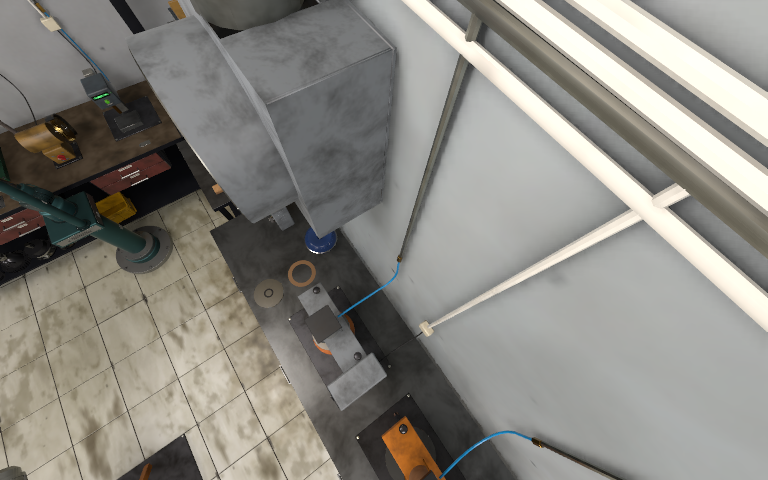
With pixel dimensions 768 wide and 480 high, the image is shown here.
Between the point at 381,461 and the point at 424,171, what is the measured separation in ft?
5.43

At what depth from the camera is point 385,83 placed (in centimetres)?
58.4

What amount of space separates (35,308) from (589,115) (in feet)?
13.28

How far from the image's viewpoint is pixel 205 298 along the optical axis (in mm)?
2675

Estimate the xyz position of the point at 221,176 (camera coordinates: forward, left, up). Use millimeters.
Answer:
(610, 338, 132)

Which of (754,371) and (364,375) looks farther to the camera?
(364,375)

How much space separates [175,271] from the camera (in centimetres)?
275.4

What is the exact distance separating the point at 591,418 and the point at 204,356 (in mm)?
2776

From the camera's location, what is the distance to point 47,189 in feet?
6.79

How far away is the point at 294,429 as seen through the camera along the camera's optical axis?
232.8cm

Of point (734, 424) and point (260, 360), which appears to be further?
point (260, 360)

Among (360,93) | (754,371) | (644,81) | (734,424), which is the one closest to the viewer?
(644,81)

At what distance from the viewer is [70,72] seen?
2194 mm

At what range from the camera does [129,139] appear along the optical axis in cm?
226.2

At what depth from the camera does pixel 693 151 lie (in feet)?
0.81

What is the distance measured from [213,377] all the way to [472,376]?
7.245ft

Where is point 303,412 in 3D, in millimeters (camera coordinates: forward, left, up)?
(2375, 653, -1398)

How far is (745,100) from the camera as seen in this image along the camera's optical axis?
20.9 cm

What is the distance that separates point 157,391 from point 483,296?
9.430 ft

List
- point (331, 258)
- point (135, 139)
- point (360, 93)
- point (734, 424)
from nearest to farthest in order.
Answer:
point (734, 424) → point (360, 93) → point (331, 258) → point (135, 139)

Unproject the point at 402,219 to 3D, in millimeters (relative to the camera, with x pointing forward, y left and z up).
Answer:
(983, -62, 69)

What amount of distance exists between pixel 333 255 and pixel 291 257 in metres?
0.29

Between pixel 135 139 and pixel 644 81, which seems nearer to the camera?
pixel 644 81
